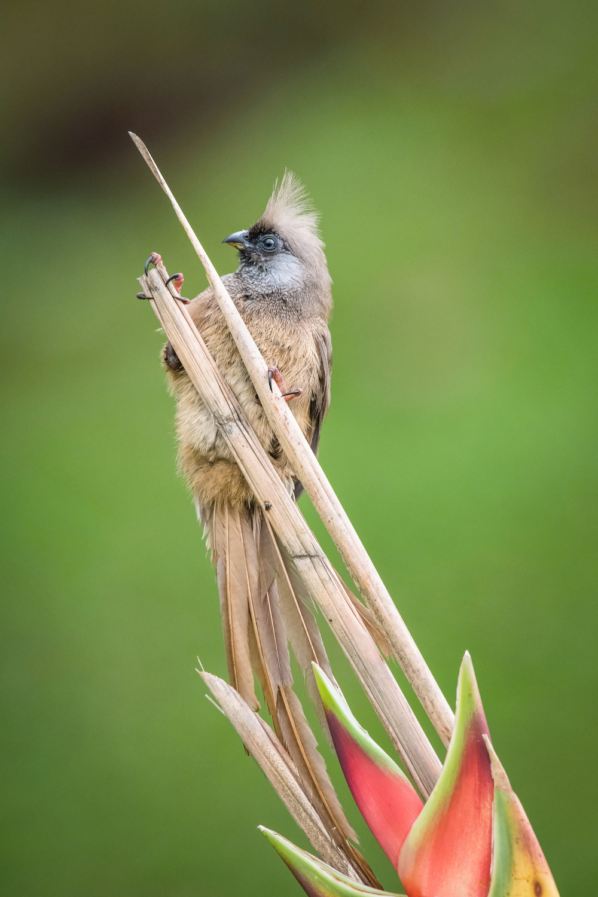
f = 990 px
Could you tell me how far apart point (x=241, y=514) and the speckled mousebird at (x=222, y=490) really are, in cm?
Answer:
2cm
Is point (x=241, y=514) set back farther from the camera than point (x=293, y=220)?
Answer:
No
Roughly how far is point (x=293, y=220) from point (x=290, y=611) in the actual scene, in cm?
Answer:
25cm
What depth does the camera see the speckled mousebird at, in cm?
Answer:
51cm
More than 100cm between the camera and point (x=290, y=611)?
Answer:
No
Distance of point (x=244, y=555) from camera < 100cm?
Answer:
Yes
